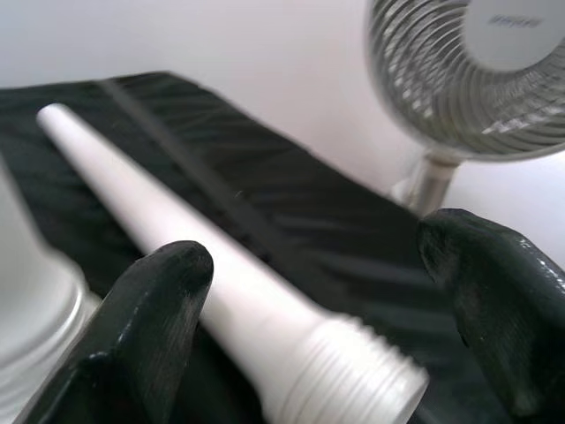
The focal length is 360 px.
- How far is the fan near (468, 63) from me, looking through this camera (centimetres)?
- 31.2 centimetres
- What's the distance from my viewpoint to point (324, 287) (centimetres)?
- 16.5 centimetres
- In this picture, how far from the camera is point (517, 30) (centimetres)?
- 26.6 centimetres
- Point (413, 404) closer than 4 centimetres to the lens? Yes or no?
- no
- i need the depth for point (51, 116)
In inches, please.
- 10.9 inches
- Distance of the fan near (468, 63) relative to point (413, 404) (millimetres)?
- 311 millimetres
